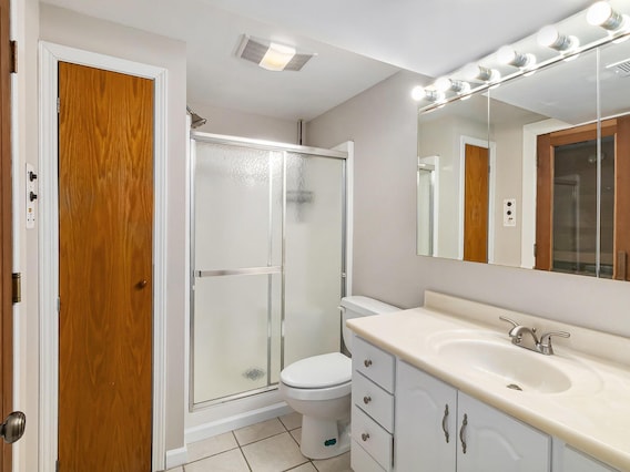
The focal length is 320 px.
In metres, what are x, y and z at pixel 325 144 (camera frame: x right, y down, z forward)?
(0.10, -0.79, 2.75)

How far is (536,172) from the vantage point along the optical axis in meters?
1.30

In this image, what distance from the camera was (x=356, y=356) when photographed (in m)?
1.49

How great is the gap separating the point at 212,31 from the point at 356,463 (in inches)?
89.0

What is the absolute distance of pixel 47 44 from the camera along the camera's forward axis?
58.2 inches

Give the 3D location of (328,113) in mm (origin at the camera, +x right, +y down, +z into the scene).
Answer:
(123, -1046, 2708)

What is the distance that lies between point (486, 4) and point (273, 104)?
179 cm

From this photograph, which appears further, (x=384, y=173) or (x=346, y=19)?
(x=384, y=173)

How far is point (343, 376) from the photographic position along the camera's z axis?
5.94 ft

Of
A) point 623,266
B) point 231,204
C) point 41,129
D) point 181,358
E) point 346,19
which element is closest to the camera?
point 623,266

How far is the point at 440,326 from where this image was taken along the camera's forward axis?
1.42m

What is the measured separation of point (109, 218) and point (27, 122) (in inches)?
19.6

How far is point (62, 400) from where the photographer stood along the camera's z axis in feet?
5.06

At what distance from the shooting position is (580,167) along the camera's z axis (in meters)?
1.15

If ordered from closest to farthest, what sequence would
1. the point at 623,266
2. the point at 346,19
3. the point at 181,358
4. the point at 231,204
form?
the point at 623,266
the point at 346,19
the point at 181,358
the point at 231,204

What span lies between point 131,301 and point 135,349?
25 cm

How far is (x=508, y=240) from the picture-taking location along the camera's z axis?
139 centimetres

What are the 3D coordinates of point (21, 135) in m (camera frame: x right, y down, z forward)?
(-0.98, -0.34, 1.11)

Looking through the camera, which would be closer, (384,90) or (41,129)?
(41,129)

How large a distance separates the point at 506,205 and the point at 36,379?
2257mm

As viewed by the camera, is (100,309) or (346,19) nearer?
(346,19)

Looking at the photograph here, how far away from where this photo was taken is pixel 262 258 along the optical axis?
224 cm

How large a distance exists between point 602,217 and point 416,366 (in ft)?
2.77
